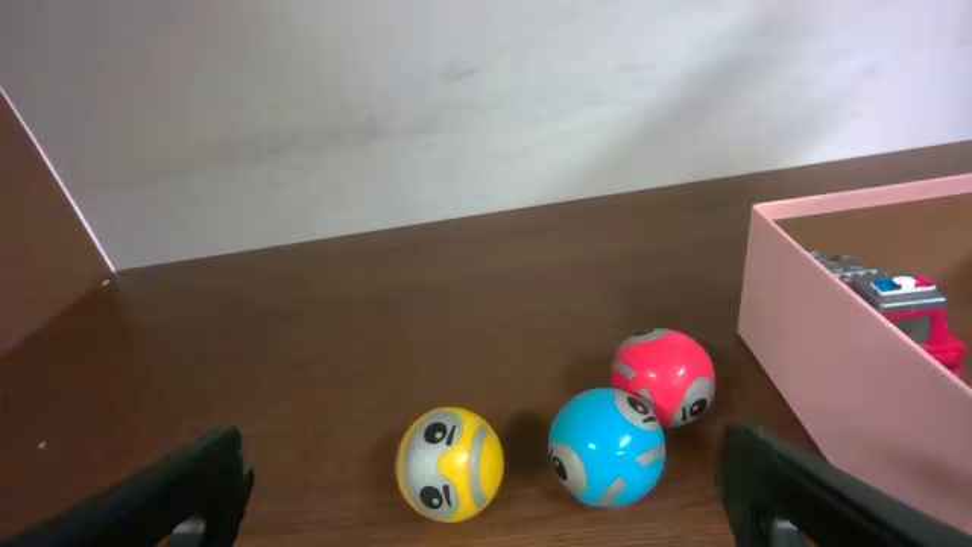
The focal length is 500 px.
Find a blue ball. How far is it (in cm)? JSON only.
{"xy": [605, 447], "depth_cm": 23.3}
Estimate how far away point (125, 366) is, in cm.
46.1
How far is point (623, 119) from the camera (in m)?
0.574
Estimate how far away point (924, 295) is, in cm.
25.1
